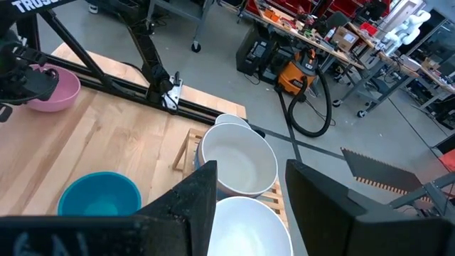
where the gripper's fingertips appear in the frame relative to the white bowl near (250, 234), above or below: above
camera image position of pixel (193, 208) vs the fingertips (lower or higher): lower
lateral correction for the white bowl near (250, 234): 2.8 centimetres to the right
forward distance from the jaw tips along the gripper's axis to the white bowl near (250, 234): 21.7 centimetres
